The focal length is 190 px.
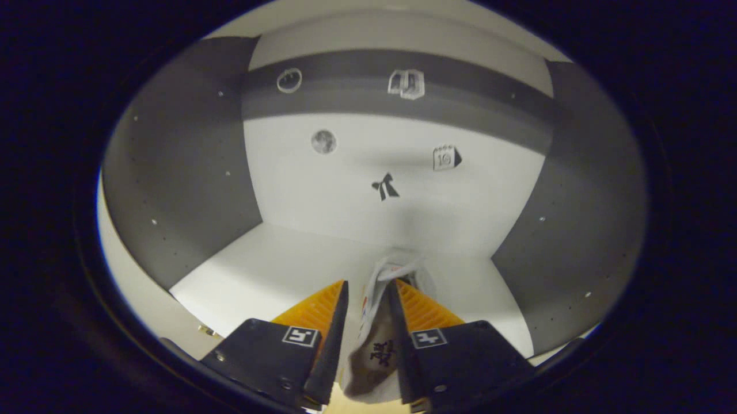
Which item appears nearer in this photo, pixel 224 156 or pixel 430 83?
pixel 430 83

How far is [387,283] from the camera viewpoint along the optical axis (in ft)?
0.48

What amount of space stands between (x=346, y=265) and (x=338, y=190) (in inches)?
5.21

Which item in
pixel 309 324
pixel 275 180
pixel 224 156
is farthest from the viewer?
pixel 275 180

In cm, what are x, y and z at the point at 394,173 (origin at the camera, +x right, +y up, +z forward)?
(3.3, 5.8, 24.3)

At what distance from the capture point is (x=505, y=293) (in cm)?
21.1

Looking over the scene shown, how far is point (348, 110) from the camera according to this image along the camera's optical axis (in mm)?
200

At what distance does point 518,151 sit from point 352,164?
0.789 feet

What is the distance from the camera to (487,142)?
0.620ft

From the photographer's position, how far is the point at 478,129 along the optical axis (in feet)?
0.60

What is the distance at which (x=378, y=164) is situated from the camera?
0.786 ft

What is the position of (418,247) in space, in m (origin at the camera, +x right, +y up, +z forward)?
(0.086, -0.073, 0.315)

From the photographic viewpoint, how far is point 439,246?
30.6cm

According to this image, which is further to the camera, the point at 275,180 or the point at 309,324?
the point at 275,180

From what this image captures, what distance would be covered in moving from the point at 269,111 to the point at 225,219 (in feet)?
0.69

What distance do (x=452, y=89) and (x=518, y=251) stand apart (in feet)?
0.94

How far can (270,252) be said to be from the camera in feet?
0.89

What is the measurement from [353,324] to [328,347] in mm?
135

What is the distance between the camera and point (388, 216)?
287mm

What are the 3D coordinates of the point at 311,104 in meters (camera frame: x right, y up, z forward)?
(-0.080, 0.165, 0.200)

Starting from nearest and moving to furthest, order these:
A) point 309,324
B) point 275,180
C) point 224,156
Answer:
point 309,324 → point 224,156 → point 275,180

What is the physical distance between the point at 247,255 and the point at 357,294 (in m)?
0.20

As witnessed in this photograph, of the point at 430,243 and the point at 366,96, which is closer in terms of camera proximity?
the point at 366,96
